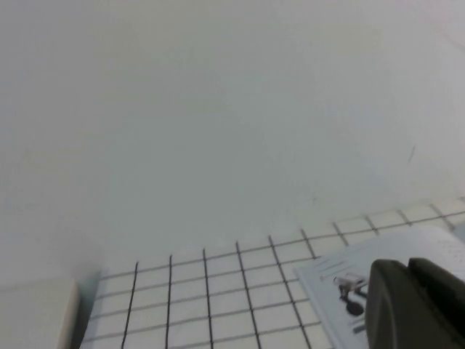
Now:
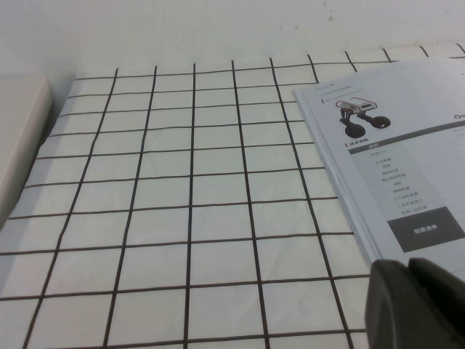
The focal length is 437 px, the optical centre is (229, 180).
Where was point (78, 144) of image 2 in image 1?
[109, 347]
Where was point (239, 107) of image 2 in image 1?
[248, 291]
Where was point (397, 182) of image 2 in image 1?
out of view
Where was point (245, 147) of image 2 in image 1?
[259, 334]
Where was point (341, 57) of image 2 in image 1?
[331, 230]
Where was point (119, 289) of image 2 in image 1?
out of view
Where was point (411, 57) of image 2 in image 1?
[392, 224]
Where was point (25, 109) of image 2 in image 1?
[59, 316]
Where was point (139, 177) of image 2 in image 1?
out of view
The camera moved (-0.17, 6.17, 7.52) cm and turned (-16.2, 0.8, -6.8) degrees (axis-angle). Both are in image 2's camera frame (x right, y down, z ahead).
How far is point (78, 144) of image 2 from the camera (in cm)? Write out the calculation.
Match in image 1: (109, 347)
Lens distortion: small
Corrected for the turn = (109, 347) rotated by (16.2, -0.8, 6.8) degrees = (99, 202)
Parallax in y = 202 - 144 = 58 px
Pixels from centre = 202 - 180 = 22 px
Depth = (focal length * move down - pixels from centre * move ahead) / parallax = (437 * 6.17 - 22 * 7.52) / 58 = (2696.29 - 165.44) / 58 = 2530.85 / 58 = 43.6 cm
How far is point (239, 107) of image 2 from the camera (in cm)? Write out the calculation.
Match in image 1: (248, 291)
Lens distortion: small
Corrected for the turn = (248, 291) rotated by (16.2, -0.8, 6.8) degrees = (236, 166)
Parallax in y = 166 - 107 = 59 px
Pixels from centre = 166 - 180 = -14 px
Depth = (focal length * move down - pixels from centre * move ahead) / parallax = (437 * 6.17 - (-14) * 7.52) / 59 = (2696.29 - (-105.28)) / 59 = 2801.57 / 59 = 47.5 cm
